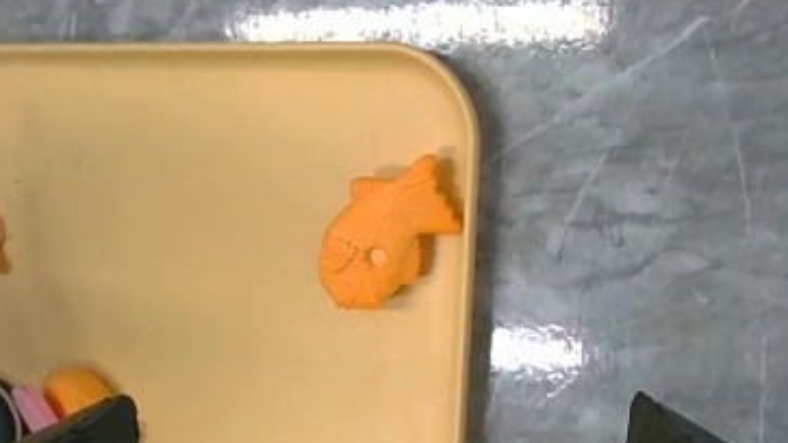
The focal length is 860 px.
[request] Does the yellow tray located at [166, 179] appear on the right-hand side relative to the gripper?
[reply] no
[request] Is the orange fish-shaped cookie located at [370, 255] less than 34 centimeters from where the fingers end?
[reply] yes
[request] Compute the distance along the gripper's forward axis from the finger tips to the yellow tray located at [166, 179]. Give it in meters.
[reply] 0.185 meters or so.
